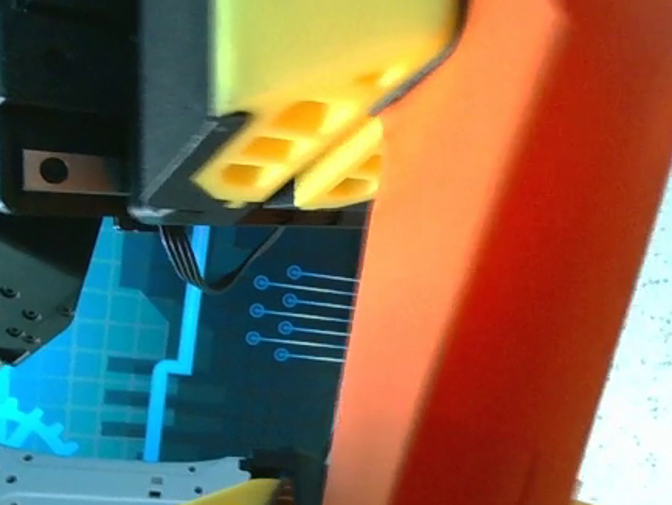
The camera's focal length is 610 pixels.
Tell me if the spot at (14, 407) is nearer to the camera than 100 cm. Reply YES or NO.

YES

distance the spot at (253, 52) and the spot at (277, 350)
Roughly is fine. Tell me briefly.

About 72 cm apart.

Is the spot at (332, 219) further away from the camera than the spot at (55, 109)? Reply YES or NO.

YES

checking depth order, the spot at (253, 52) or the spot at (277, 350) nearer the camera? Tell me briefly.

The spot at (253, 52) is nearer the lens.

